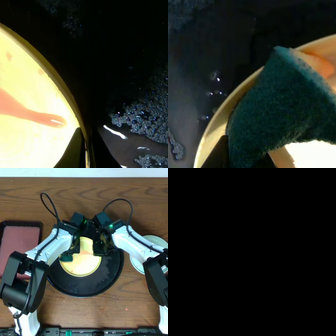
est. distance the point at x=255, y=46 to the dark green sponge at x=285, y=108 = 3.8 cm.
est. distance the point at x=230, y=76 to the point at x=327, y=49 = 5.3 cm.
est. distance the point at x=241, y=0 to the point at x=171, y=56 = 5.1 cm.
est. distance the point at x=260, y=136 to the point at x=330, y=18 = 6.7 cm.
